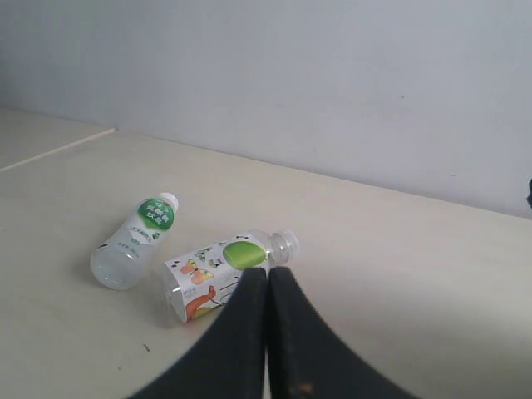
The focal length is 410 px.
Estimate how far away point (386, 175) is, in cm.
76.4
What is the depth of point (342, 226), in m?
0.642
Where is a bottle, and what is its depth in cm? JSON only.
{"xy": [120, 261], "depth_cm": 49.8}
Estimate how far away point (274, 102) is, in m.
0.814
